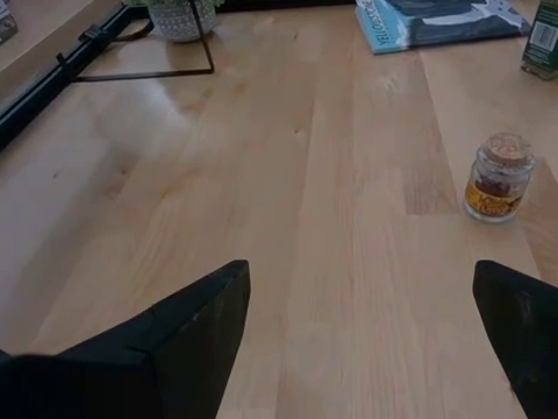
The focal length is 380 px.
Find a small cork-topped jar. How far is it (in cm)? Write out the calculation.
Location: (506, 162)
Opposite edges: (484, 221), (513, 134)
Apparent span = √((513 - 484)² + (221 - 134)²) = 92 px
True span ≈ 6.6 cm
Distance from the camera = focal length · true span / apparent span = 380 · 6.6 / 92 = 27.3 cm
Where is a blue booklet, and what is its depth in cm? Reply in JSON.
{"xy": [402, 23], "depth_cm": 52.6}
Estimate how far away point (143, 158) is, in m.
0.37
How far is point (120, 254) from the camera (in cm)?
28.9
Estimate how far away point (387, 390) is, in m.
0.21
